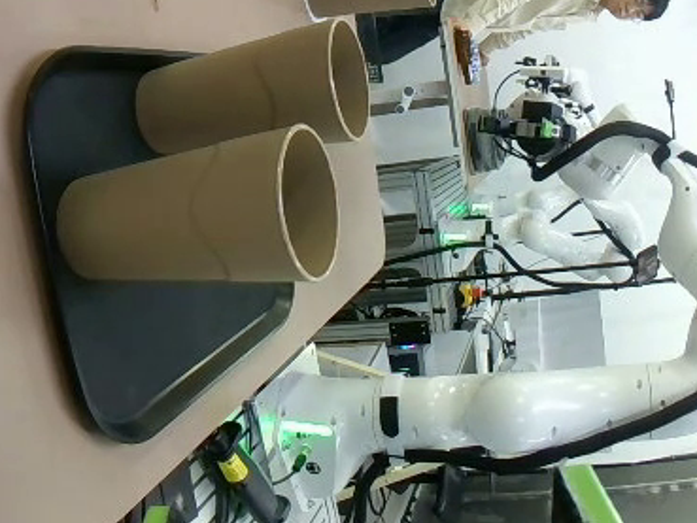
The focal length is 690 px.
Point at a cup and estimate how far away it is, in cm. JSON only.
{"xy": [235, 210], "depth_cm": 33.8}
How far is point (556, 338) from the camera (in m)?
3.11
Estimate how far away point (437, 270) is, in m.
2.51
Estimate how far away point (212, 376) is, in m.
0.54
